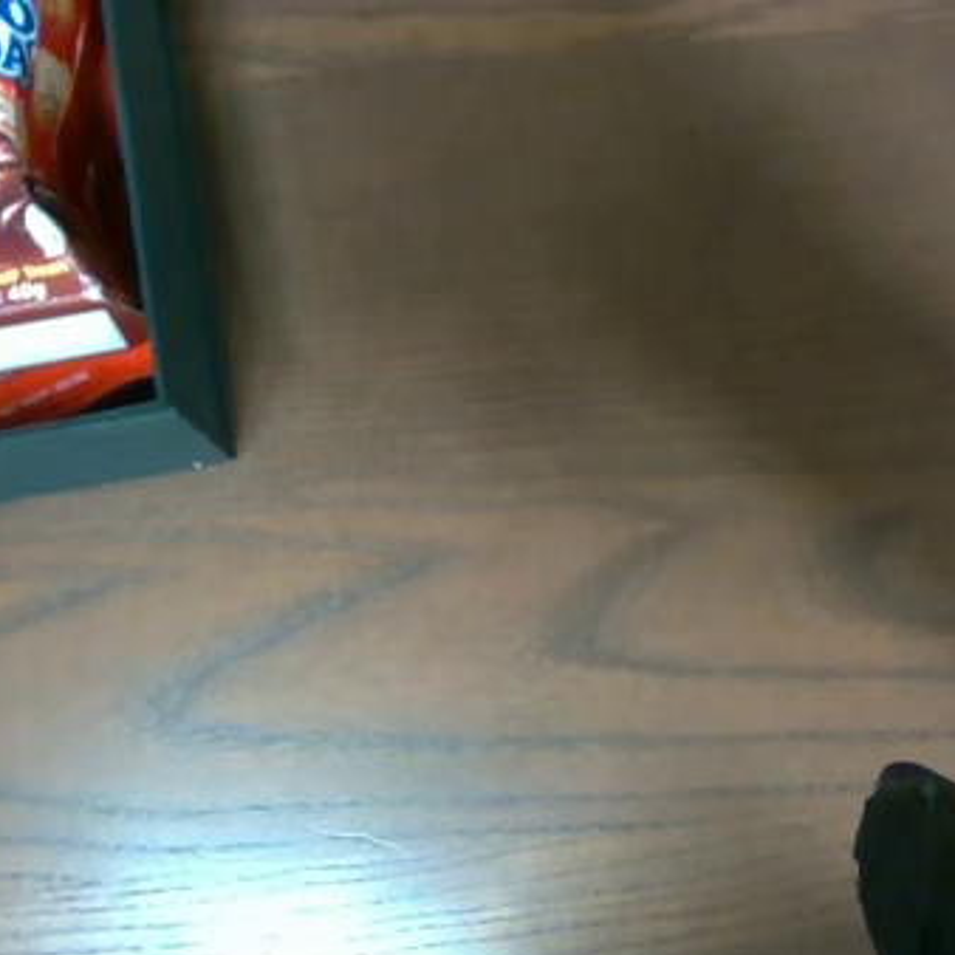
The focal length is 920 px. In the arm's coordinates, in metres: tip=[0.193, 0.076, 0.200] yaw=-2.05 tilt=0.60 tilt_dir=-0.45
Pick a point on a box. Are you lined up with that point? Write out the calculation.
Box: pixel (170, 433)
Where the gripper would land if lowered straight down: (424, 720)
Error right in the image ≈ -0.072 m
Error up in the image ≈ 0.083 m
Image right, in the arm's axes = (cos(yaw), sin(yaw)) = (cos(-2.05), sin(-2.05)) = (-0.461, -0.887)
Image up, in the arm's axes = (-sin(yaw), cos(yaw)) = (0.887, -0.461)
Move = error right × image right + error up × image up = -0.072 × (-0.461, -0.887) + 0.083 × (0.887, -0.461) = (0.107, 0.026) m
Goal = tip + move = (0.193, 0.076) + (0.107, 0.026) = (0.300, 0.102) m
Distance to move = √(0.107² + 0.026²) = 0.110 m
Lined up (within 0.02 m)? 0.110 ≥ 0.02, so no
